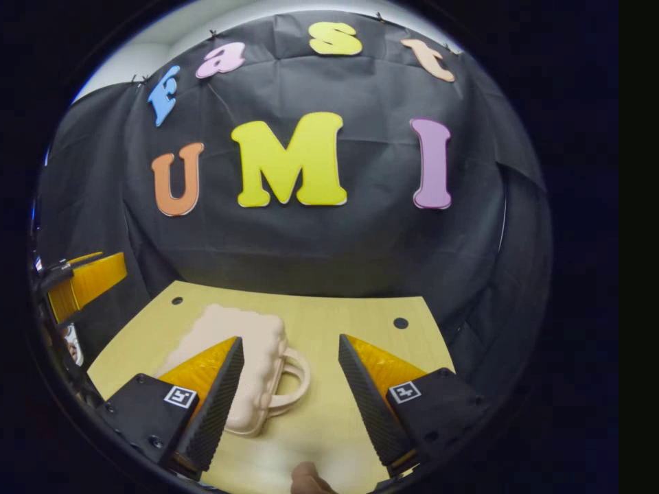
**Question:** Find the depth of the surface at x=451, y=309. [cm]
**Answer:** About 82.7 cm

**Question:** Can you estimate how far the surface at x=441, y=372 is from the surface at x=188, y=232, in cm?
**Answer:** About 86.9 cm

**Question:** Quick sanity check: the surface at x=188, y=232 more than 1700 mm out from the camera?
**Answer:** No

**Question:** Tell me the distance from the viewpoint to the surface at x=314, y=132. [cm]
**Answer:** About 60.6 cm

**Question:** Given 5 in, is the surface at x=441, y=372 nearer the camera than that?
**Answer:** Yes

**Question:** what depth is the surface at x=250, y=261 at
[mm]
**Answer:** About 760 mm

